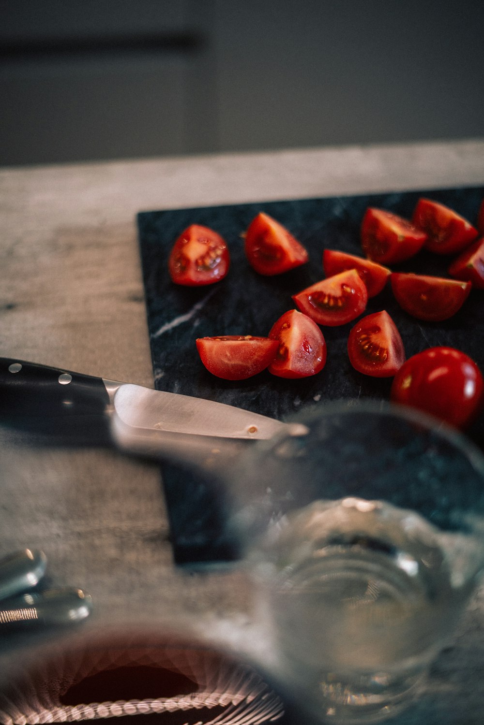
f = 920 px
Prompt: How long is the sliced cherry tomato at pixel (236,355)? A rough figure will do. Write numbers in words.
Response: Thirty-eight millimetres

Prompt: So how far away from us is the sliced cherry tomato at pixel (236,355) in this picture? A rough figure will do. Write numbers in words.
Response: Four hundred sixty-one millimetres

